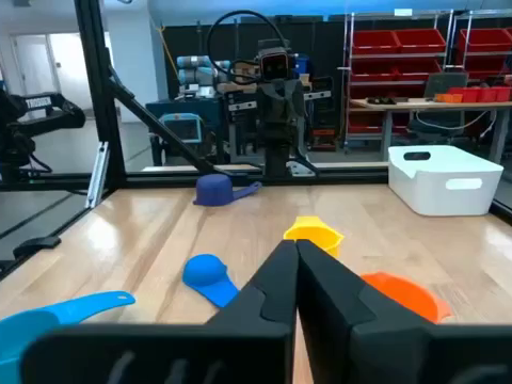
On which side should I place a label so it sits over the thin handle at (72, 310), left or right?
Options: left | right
left
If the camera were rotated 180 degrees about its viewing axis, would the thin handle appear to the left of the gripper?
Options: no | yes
no
